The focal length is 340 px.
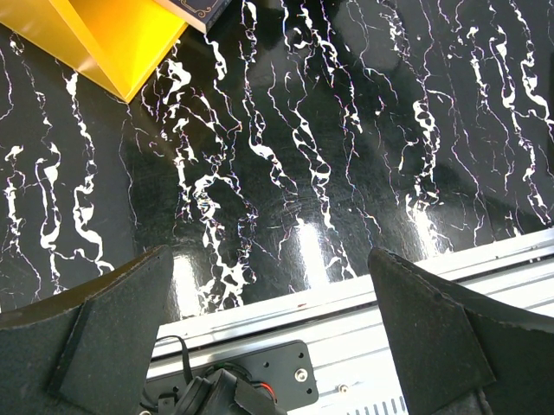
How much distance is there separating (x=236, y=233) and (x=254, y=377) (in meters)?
0.163

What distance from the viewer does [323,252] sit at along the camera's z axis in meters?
0.405

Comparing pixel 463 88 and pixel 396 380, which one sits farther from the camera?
pixel 463 88

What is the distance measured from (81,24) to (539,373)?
348mm

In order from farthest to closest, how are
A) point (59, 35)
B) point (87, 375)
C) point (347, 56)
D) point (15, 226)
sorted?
point (347, 56) → point (15, 226) → point (59, 35) → point (87, 375)

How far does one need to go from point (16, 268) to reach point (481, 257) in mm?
550

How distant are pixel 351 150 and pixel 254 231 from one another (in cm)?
15.8

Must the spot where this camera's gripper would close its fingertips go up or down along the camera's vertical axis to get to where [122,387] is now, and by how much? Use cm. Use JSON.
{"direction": "down", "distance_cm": 3.3}

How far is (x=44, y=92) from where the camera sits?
39.5cm

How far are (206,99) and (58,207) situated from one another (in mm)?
213

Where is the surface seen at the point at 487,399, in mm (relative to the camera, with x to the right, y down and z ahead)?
(45, 40, 71)

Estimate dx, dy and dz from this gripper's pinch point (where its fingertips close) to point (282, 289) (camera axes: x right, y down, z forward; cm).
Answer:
(0.7, 7.3, 24.6)

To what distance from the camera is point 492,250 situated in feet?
1.402

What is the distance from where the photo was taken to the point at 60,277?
37.2 centimetres

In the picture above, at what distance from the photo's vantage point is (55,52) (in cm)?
37.7

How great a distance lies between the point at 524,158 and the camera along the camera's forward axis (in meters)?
0.447

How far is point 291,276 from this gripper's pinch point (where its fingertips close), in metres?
0.256

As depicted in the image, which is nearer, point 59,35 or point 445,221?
point 59,35

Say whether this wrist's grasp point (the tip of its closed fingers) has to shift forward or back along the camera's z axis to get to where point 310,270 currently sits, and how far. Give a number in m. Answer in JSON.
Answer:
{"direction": "forward", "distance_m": 0.252}

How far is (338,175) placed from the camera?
41.9 centimetres

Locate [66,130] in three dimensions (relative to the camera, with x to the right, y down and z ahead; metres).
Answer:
(-0.249, -0.094, 0.392)

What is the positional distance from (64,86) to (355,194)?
37.3 cm

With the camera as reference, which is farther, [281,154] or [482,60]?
[482,60]

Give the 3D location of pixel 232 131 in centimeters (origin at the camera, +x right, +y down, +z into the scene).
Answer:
(-5.6, -9.6, 41.2)

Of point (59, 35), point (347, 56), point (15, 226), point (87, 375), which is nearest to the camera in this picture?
point (87, 375)

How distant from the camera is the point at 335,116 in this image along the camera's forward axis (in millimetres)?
428

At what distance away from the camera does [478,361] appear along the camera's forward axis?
72 millimetres
